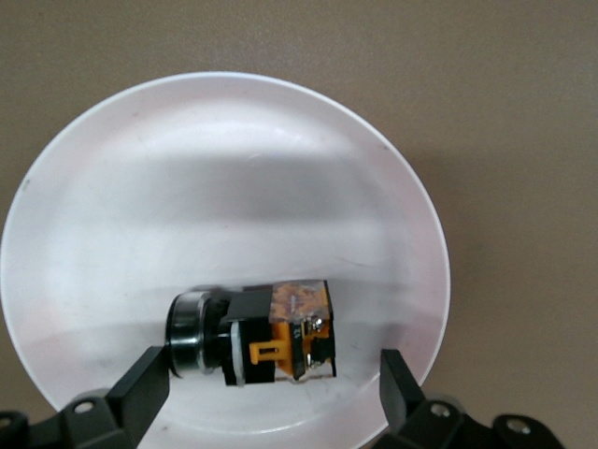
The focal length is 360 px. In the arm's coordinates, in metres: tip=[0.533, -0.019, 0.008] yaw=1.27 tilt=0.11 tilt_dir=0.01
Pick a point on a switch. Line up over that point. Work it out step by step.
Switch: at (257, 337)
Where the gripper would land: (277, 357)
Offset right in the image ≈ -0.006 m
Offset up in the image ≈ 0.022 m
Image right, in the arm's axes = (cos(yaw), sin(yaw)) = (cos(1.27), sin(1.27)) = (0.296, 0.955)
Image up, in the arm's axes = (-sin(yaw), cos(yaw)) = (-0.955, 0.296)
Move = offset right · image right + offset up · image up = -0.006 · (0.296, 0.955) + 0.022 · (-0.955, 0.296) = (-0.023, 0.001) m
Target = tip + move = (0.533, -0.019) + (-0.023, 0.001) = (0.510, -0.018) m
Distance to move = √((-0.023)² + 0.001²) = 0.023 m
Lined up already (within 0.02 m)? 0.023 ≥ 0.02, so no
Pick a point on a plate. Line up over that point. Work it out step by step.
Plate: at (224, 168)
Where the gripper would land: (277, 357)
Offset right in the image ≈ -0.021 m
Offset up in the image ≈ 0.084 m
Image right, in the arm's axes = (cos(yaw), sin(yaw)) = (cos(1.27), sin(1.27)) = (0.296, 0.955)
Image up, in the arm's axes = (-sin(yaw), cos(yaw)) = (-0.955, 0.296)
Move = offset right · image right + offset up · image up = -0.021 · (0.296, 0.955) + 0.084 · (-0.955, 0.296) = (-0.086, 0.005) m
Target = tip + move = (0.533, -0.019) + (-0.086, 0.005) = (0.447, -0.014) m
Distance to move = √((-0.086)² + 0.005²) = 0.086 m
Lined up already (within 0.02 m)? 0.086 ≥ 0.02, so no
